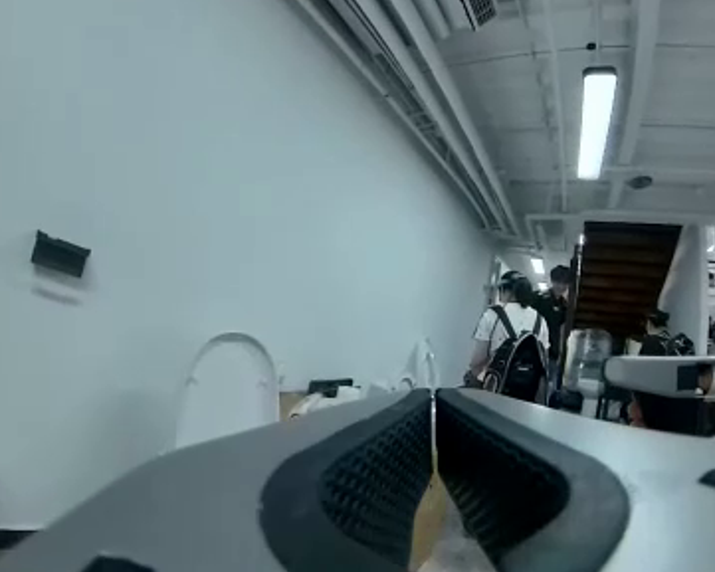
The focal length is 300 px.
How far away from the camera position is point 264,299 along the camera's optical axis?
137.6 cm

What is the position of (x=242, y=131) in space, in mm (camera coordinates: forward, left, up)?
(1168, 509, 631)

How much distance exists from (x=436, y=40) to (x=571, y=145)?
150.1 cm

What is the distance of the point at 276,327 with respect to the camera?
1437mm

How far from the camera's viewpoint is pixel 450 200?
2.67 metres

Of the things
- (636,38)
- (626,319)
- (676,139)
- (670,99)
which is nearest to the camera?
(636,38)

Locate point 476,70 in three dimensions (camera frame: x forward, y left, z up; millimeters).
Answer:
(1597, -749, 1468)

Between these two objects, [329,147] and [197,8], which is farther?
[329,147]

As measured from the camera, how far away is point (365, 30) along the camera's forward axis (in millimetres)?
1317

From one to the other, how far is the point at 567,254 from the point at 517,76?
9.704 feet

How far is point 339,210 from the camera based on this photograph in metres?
1.65

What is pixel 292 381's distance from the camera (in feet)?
5.02

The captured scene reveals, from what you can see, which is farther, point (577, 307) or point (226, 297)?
point (577, 307)

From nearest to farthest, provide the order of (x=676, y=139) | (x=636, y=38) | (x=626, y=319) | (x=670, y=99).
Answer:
(x=636, y=38)
(x=670, y=99)
(x=676, y=139)
(x=626, y=319)

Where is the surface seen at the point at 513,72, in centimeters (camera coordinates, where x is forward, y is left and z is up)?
(148.5, -98.0, 141.8)

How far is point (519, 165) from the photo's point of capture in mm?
2455

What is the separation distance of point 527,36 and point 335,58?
115.2 cm

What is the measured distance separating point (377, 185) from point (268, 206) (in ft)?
2.65

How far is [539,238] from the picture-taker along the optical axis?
3.42 m

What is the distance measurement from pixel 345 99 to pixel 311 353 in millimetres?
1424

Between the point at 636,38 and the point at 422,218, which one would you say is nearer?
the point at 636,38

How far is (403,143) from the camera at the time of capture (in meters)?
2.01

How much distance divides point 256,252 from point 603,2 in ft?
7.10
